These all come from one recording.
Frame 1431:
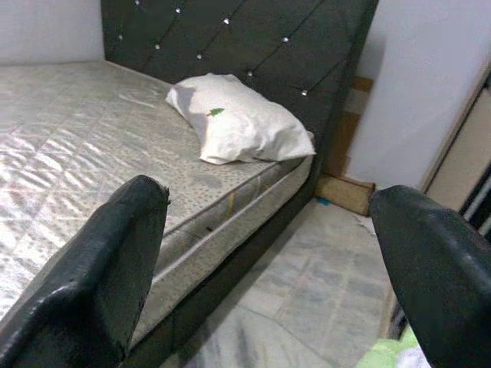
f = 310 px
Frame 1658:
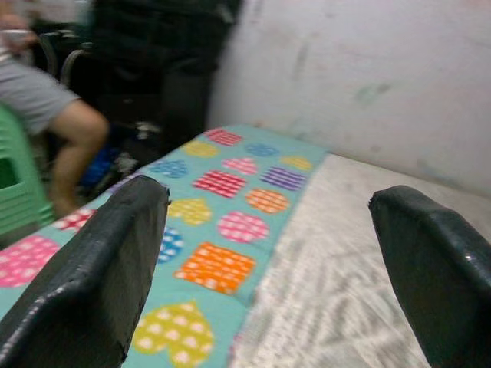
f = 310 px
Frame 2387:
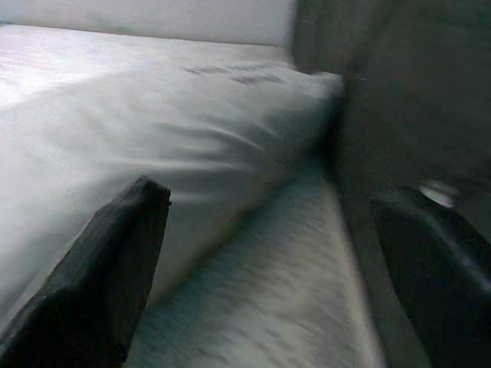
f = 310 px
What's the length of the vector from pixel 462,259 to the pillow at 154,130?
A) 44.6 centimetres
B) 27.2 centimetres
B
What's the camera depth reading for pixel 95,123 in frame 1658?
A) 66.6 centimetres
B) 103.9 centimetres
B
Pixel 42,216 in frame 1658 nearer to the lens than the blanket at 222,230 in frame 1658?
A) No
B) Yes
A
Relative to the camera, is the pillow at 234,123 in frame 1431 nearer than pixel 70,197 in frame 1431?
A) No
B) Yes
A
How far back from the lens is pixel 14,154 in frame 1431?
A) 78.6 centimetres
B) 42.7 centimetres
A
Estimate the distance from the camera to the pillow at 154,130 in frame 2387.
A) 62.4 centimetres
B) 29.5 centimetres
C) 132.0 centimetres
B
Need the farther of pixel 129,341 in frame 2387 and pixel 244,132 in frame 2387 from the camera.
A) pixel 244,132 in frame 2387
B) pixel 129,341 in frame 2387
A
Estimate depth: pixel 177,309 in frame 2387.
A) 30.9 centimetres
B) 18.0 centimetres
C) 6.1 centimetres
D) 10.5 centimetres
A
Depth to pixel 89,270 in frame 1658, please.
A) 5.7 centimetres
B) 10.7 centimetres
A
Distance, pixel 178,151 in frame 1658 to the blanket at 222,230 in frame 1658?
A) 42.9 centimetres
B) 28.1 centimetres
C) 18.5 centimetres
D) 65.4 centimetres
A
